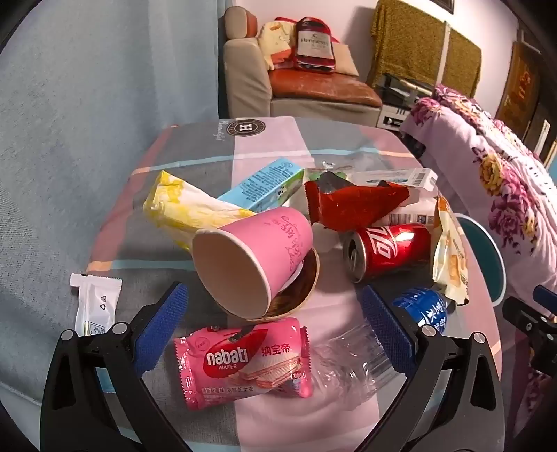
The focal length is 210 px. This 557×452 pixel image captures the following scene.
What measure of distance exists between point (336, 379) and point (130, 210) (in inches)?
13.36

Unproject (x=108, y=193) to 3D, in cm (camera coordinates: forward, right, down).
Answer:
(32.2, -31.7, -6.4)

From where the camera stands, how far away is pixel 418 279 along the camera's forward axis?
0.21 meters

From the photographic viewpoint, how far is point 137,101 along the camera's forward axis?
34.2 cm

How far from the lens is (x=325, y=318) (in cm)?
19.0

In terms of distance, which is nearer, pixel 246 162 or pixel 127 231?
pixel 127 231

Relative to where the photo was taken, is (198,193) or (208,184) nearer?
(198,193)

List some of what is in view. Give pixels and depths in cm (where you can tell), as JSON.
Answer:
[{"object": "pink paper cup", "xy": [251, 257], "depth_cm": 11.8}, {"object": "red wrapper", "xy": [352, 205], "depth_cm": 18.5}, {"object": "blue carton", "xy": [265, 184], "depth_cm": 23.5}, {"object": "pink wafer packet", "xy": [244, 362], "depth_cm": 13.9}, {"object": "crushed clear bottle", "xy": [352, 358]}, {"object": "yellow tissue pack", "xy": [188, 205], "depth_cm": 15.9}]

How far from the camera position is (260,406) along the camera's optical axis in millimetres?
138

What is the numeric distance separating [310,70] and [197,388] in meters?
1.46

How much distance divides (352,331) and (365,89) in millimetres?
1278

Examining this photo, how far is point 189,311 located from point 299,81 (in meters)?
1.18

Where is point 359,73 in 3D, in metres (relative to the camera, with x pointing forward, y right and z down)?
(1.270, 0.688, -1.216)

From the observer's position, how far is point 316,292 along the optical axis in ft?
0.68

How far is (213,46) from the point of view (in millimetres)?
668

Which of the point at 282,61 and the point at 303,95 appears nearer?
the point at 303,95

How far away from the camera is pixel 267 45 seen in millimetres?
957

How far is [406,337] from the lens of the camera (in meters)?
0.06
